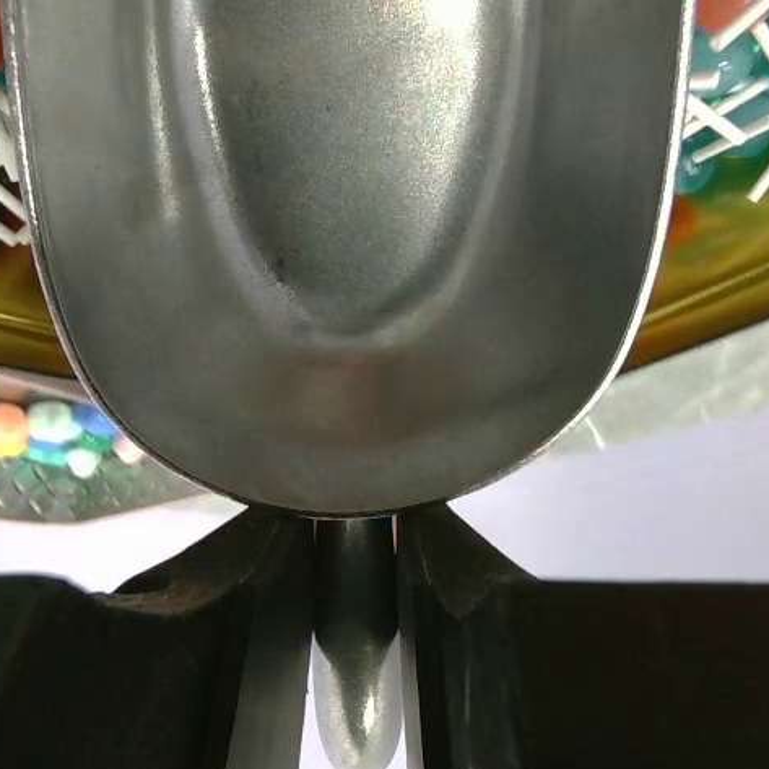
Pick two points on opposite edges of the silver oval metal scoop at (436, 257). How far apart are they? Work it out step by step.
Real size ≈ 9.0 cm
Edge pixels: (36, 257), (656, 257)
Apparent size = 656 − 36 = 620 px
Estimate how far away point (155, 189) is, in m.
0.102
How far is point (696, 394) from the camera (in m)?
0.347
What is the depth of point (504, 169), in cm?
10.6
